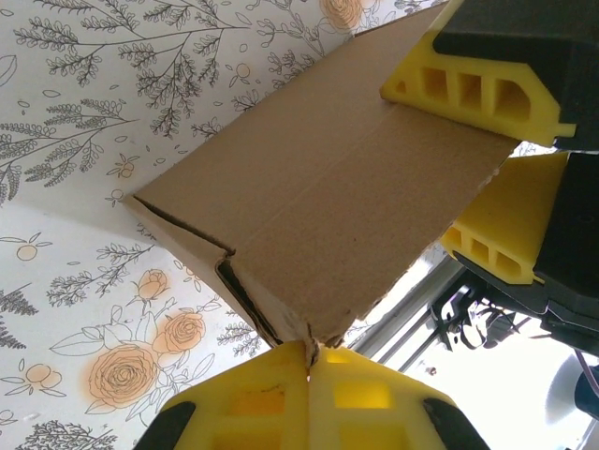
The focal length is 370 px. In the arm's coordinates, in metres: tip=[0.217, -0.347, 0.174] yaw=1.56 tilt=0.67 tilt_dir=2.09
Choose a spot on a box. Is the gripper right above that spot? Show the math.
Box: pixel (327, 188)
Going straight down, the gripper lands at: (269, 330)
Gap right in the image ≈ 0.014 m
Gap up in the image ≈ 0.043 m
Image right, in the arm's axes = (cos(yaw), sin(yaw)) = (cos(1.56), sin(1.56)) = (0.011, 1.000)
Image up, in the arm's axes = (-sin(yaw), cos(yaw)) = (-1.000, 0.011)
Move = gap right * image right + gap up * image up = 0.014 * (0.011, 1.000) + 0.043 * (-1.000, 0.011) = (-0.043, 0.014) m
Target = tip + move = (0.217, -0.347) + (-0.043, 0.014) = (0.174, -0.333) m
Length of the move = sqrt((-0.043)^2 + 0.014^2) = 0.045 m
Lined up (within 0.02 m)? 0.045 >= 0.02, so no
